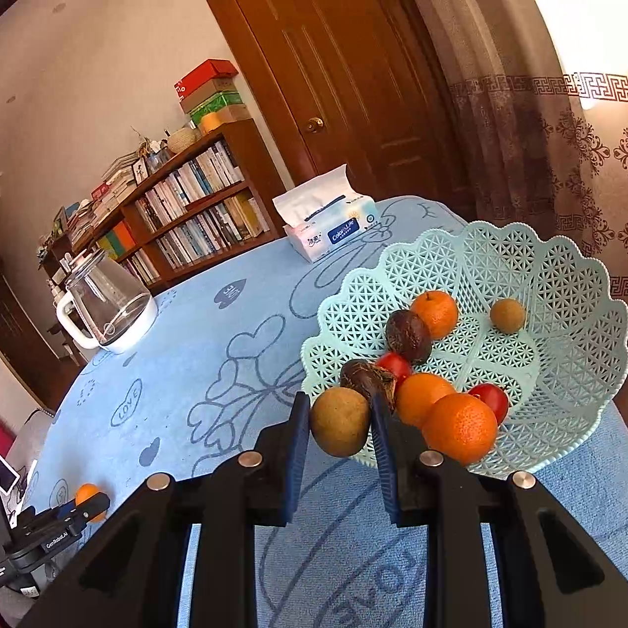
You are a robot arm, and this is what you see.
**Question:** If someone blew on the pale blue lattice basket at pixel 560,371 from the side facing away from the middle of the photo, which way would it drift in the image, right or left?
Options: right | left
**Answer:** left

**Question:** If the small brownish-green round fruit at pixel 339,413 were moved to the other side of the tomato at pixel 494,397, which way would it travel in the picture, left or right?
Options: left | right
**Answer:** right

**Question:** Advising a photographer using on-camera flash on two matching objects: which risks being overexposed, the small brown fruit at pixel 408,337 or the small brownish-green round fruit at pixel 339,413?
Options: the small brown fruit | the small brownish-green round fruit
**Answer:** the small brownish-green round fruit

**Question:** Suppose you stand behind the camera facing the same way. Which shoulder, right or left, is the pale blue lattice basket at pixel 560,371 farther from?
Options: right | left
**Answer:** left

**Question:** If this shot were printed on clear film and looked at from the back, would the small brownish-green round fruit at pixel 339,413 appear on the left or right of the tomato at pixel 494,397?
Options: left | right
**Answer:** right

